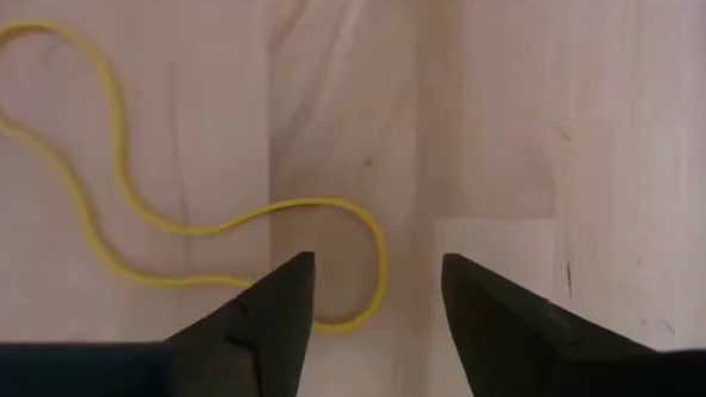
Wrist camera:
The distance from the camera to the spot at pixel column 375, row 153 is 4.9 inches.
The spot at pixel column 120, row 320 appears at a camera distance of 4.7 inches.
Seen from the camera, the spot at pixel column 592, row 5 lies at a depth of 5.0 inches.
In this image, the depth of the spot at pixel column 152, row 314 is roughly 4.7 inches.
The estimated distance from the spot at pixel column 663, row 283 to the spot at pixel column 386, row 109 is 4.4 inches.
